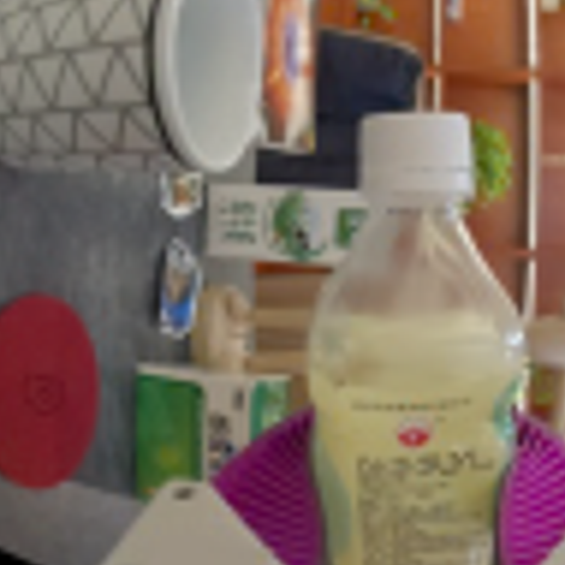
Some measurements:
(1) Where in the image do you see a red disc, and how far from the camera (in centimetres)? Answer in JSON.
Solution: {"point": [38, 383], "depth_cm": 20.9}
